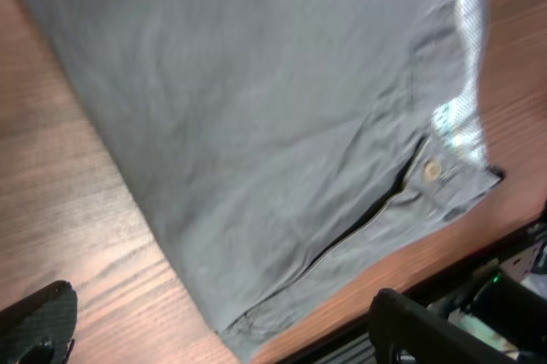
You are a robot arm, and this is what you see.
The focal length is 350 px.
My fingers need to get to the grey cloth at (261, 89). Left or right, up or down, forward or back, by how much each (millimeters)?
right: 22, up: 28, forward: 140
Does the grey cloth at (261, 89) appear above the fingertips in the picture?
yes
